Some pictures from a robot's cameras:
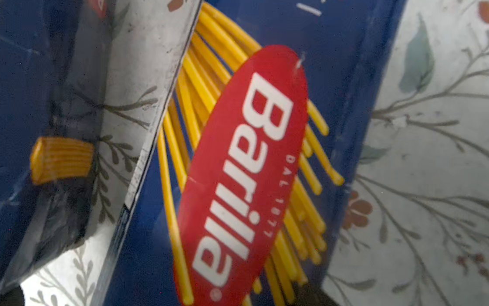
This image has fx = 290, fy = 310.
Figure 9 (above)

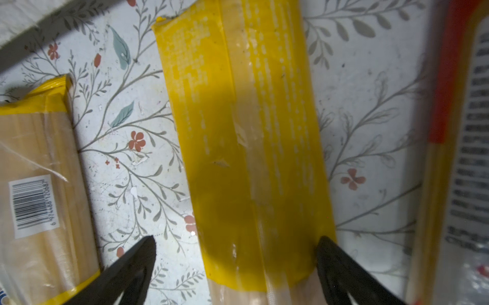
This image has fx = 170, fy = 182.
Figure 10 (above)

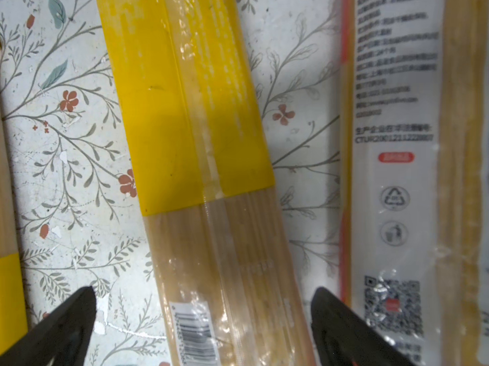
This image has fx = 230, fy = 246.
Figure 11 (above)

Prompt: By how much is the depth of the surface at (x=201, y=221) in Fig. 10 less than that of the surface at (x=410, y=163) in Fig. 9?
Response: 4.3 cm

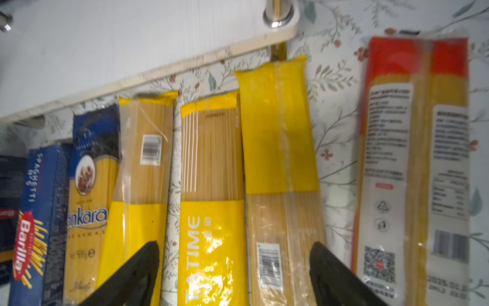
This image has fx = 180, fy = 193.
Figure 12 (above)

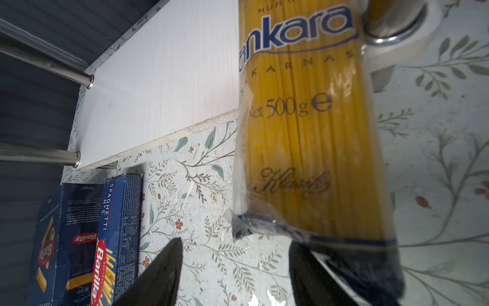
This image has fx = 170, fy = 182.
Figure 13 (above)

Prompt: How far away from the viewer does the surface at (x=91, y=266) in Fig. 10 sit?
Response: 14.3 cm

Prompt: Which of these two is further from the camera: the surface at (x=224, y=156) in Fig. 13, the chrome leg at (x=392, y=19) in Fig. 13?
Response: the surface at (x=224, y=156) in Fig. 13

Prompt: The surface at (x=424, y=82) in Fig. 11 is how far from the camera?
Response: 11.6 cm

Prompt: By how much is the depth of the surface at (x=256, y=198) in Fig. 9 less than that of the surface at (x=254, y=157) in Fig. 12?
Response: 11.4 cm

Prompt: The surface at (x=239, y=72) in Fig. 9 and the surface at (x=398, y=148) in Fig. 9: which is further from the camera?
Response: the surface at (x=398, y=148) in Fig. 9

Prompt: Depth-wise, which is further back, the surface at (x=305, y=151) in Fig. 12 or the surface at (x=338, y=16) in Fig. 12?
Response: the surface at (x=338, y=16) in Fig. 12

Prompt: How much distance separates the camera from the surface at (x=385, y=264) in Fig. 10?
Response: 10.2 cm

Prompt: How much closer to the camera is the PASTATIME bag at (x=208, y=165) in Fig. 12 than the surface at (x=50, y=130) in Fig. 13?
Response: 36.4 cm

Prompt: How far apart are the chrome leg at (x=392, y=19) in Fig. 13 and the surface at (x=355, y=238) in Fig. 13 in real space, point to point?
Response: 10.5 cm

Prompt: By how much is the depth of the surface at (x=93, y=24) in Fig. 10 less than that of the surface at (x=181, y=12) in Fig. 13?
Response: 9.1 cm

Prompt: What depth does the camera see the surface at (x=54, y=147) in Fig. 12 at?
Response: 26.1 cm

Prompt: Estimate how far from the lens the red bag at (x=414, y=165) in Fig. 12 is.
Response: 17.3 cm

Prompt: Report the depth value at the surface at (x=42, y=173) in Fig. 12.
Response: 25.1 cm

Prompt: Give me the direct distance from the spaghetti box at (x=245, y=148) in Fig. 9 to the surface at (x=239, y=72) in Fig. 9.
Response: 2.2 cm

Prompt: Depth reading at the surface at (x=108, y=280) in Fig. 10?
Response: 6.1 cm

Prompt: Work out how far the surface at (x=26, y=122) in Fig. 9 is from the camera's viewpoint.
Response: 6.6 cm

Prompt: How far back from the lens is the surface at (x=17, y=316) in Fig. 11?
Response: 13.8 cm

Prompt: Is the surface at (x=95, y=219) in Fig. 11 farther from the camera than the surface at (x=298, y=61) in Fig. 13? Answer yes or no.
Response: yes

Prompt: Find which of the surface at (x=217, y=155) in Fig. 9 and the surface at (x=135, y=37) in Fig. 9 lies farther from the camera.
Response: the surface at (x=135, y=37) in Fig. 9

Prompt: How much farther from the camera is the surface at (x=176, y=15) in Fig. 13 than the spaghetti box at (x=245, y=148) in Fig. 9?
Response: 13.6 cm

